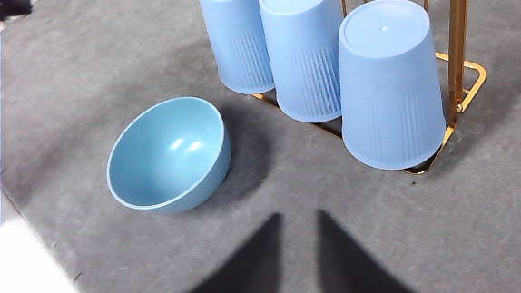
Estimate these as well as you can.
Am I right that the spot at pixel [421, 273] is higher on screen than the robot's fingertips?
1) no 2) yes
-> 1
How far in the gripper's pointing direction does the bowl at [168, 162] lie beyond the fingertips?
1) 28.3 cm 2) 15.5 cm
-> 1
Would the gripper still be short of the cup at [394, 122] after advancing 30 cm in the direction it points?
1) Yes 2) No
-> 2
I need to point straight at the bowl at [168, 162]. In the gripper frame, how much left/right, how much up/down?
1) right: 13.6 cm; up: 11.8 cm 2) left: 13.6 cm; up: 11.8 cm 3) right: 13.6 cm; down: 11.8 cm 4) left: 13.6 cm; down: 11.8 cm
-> 4
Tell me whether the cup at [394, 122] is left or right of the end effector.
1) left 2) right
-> 2
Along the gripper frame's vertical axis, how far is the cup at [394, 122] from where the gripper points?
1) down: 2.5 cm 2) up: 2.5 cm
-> 1
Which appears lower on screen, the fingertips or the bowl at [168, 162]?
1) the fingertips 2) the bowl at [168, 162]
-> 1
